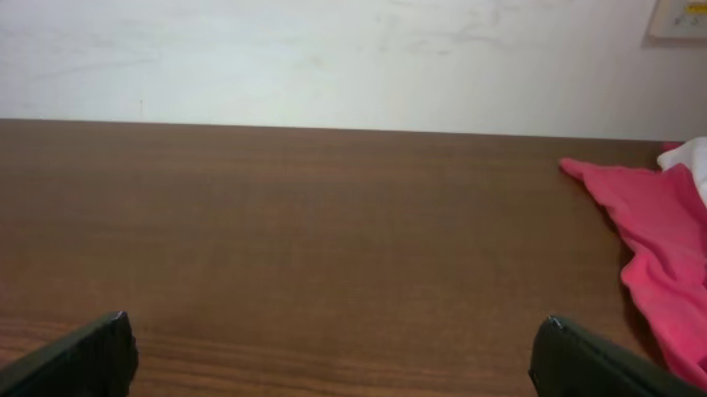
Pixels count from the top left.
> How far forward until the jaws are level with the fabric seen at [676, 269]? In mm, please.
It's 214 millimetres.
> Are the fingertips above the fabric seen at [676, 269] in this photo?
No.
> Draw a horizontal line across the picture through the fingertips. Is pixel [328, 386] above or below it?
In the picture, pixel [328, 386] is below the fingertips.
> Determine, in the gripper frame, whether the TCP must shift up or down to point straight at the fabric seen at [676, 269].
Go down.
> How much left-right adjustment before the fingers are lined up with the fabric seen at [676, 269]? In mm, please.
Close to 278 millimetres right.
